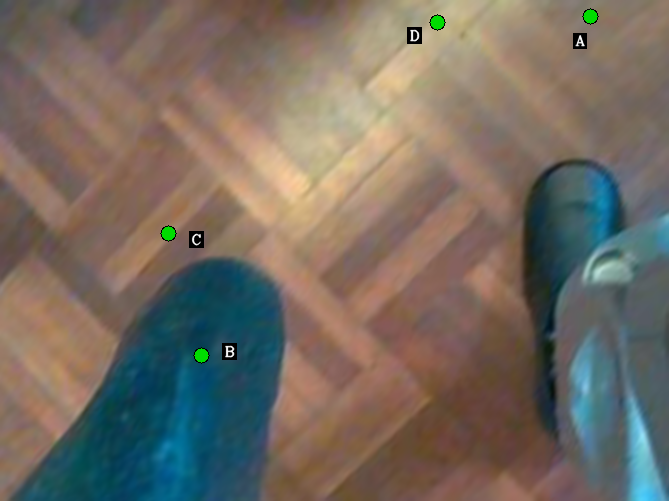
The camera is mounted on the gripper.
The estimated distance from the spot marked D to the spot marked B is 57.2cm.
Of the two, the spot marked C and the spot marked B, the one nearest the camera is the spot marked B.
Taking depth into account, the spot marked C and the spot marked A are 35.0cm apart.
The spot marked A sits 59.3cm from the camera.
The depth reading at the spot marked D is 61.4cm.
